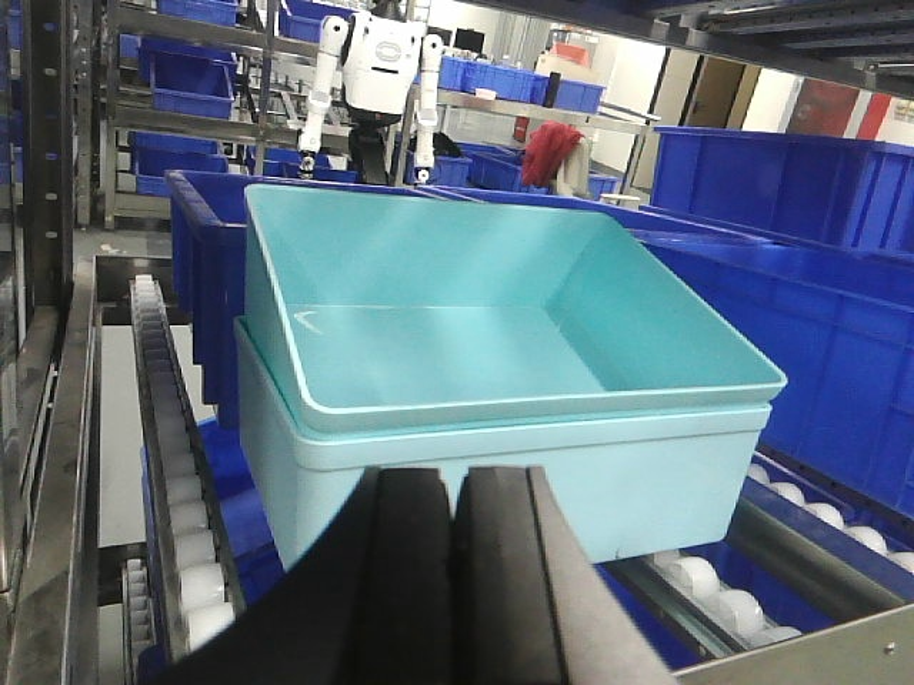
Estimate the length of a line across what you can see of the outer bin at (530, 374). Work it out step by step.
Actual span ≈ 34.2 cm
Opposite edges: (240, 374), (780, 374)
Span in the image = 780 - 240 = 540 px
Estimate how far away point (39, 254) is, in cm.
83.2
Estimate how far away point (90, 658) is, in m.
0.383
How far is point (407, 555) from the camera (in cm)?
9.3
